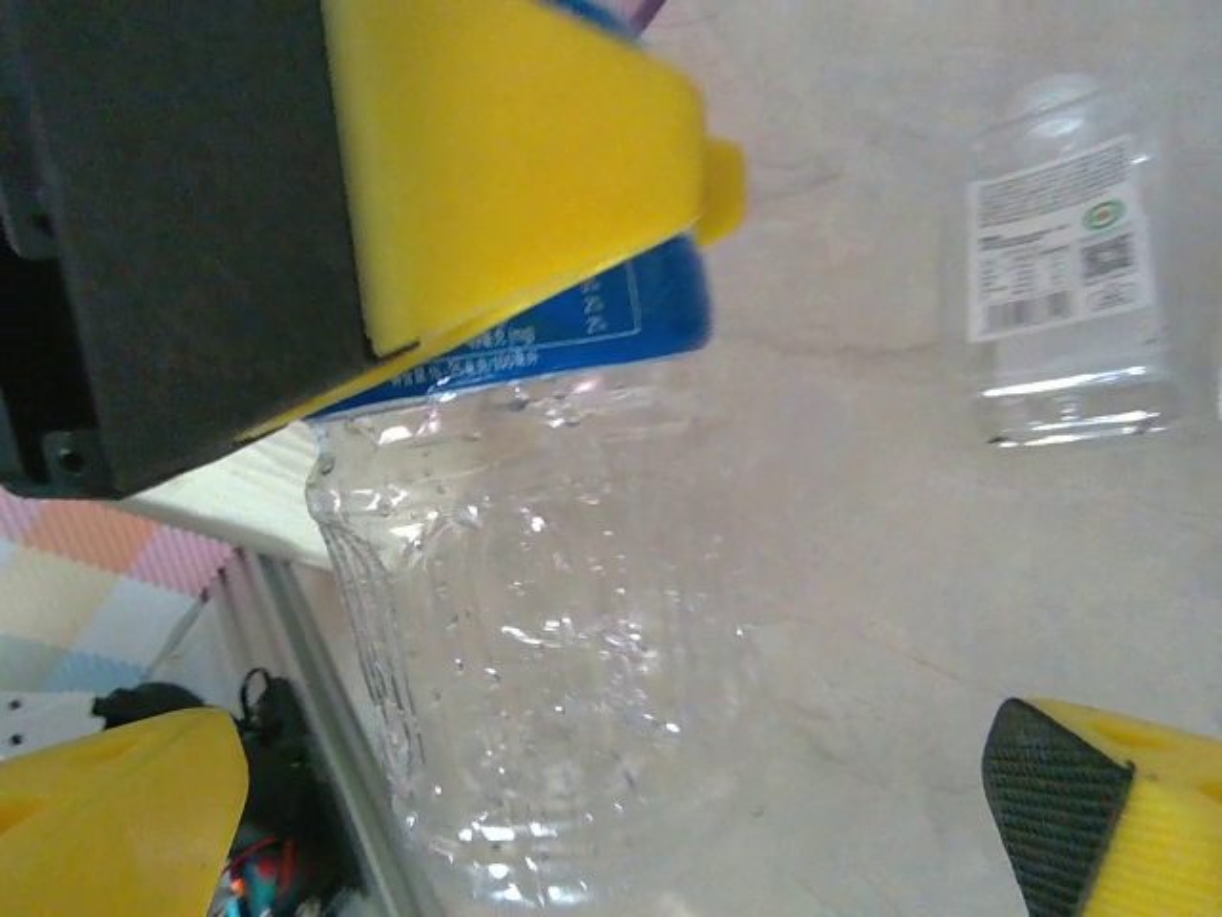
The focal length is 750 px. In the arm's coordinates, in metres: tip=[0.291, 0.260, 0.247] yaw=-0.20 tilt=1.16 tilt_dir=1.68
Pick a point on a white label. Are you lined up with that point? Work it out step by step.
White label: at (1058, 256)
Where the gripper would land, going straight down: (1019, 886)
Gap right in the picture ≈ 0.085 m
Gap up in the picture ≈ 0.203 m
Picture right, in the arm's axes = (cos(yaw), sin(yaw)) = (cos(-0.20), sin(-0.20)) = (0.980, -0.199)
Picture up, in the arm's axes = (-sin(yaw), cos(yaw)) = (0.199, 0.980)
Move = gap right · picture right + gap up · picture up = 0.085 · (0.980, -0.199) + 0.203 · (0.199, 0.980) = (0.124, 0.182) m
New position = tip + move = (0.291, 0.260) + (0.124, 0.182) = (0.415, 0.442) m
Length of the move = √(0.124² + 0.182²) = 0.220 m
Lined up (within 0.02 m)? 0.220 ≥ 0.02, so no
